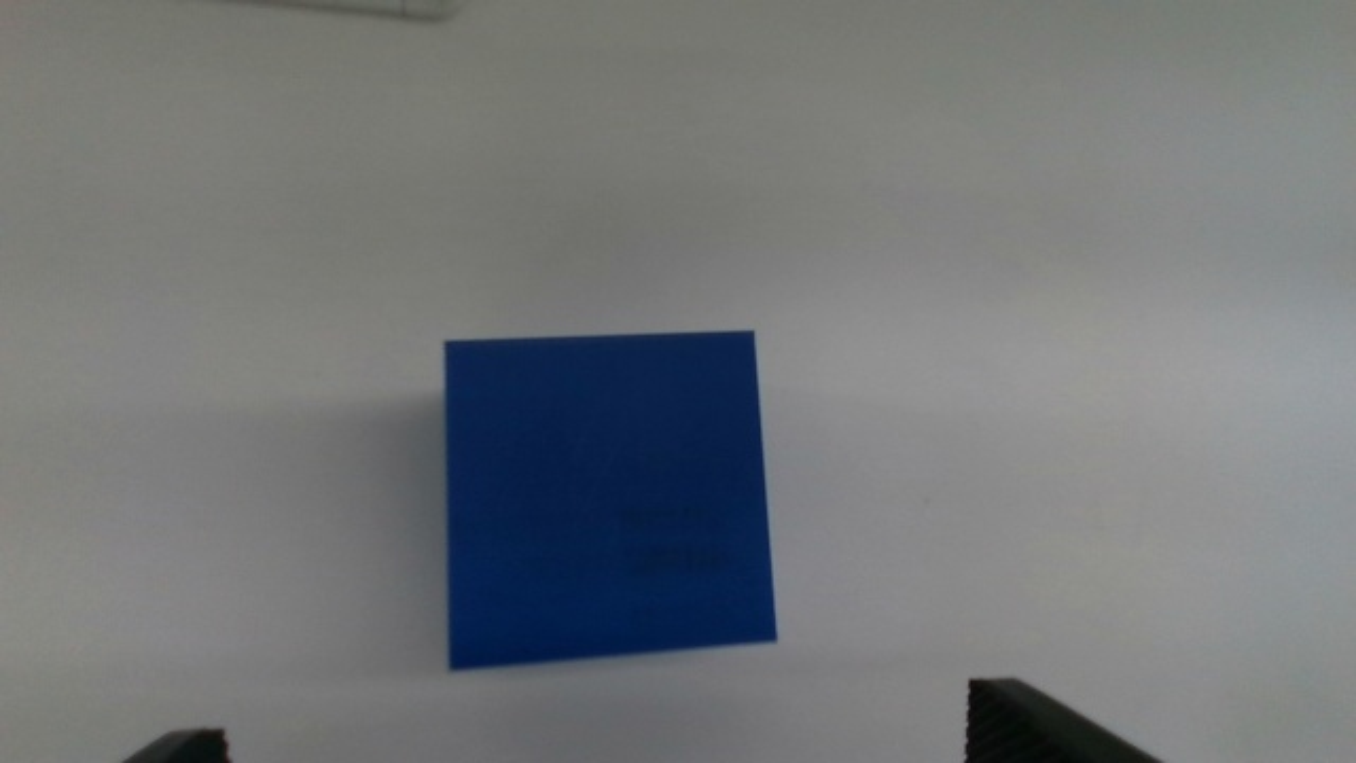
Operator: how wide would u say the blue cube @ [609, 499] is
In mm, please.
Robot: 49
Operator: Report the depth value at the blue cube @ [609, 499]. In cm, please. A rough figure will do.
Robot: 15
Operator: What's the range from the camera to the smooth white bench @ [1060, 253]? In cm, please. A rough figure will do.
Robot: 20
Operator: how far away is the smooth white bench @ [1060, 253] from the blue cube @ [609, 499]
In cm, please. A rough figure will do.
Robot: 11
